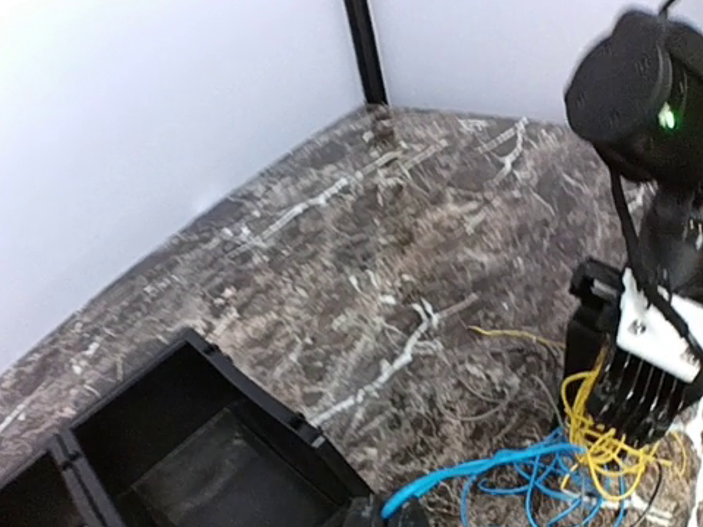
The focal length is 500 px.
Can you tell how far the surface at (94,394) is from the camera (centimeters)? Approx. 41.5 centimeters.
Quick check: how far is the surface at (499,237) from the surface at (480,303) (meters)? Approx. 0.093 meters.
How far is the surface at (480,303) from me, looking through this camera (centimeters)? Approx. 40.1 centimeters.
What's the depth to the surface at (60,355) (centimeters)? Approx. 46.8 centimeters.
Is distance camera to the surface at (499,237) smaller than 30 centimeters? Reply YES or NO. NO.
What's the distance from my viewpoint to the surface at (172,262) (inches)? Approx. 22.2 inches.
